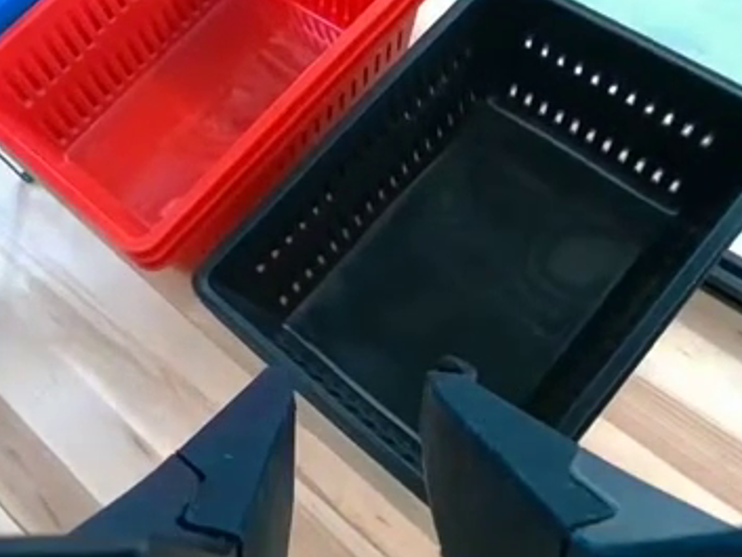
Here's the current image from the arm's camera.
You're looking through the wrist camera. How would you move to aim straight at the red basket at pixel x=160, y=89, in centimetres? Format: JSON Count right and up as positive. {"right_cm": -7.4, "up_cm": 2.7}
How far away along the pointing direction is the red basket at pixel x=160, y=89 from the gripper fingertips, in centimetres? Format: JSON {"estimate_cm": 23.3}
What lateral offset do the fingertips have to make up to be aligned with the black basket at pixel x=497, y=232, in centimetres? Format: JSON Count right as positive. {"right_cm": 6.6}
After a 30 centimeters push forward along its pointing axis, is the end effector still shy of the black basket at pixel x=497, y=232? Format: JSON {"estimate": false}
